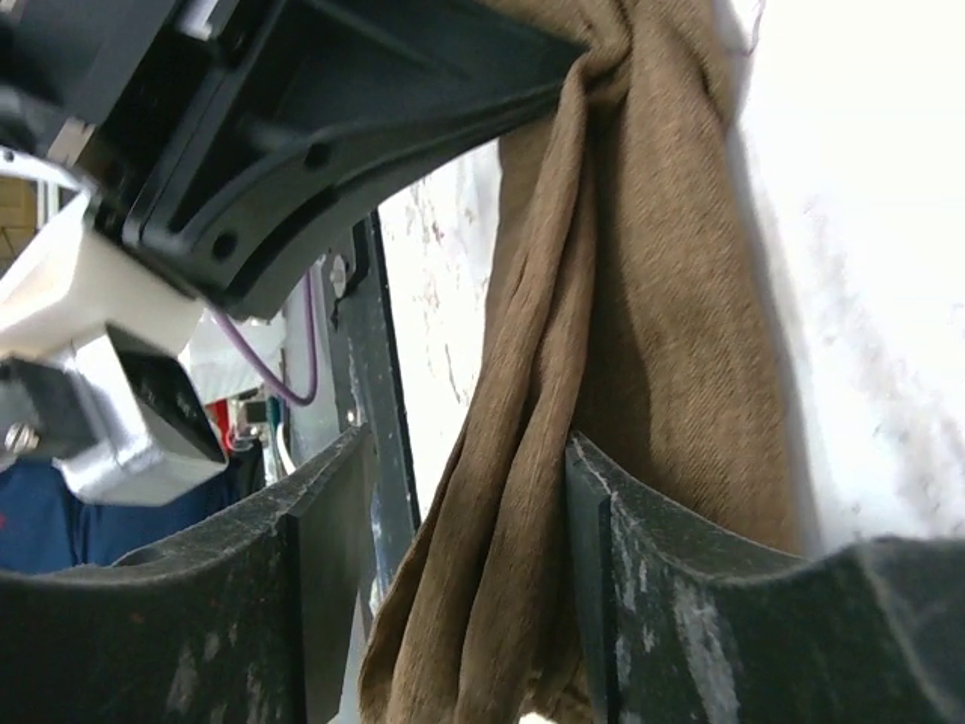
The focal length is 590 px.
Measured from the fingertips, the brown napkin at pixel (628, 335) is five centimetres away.
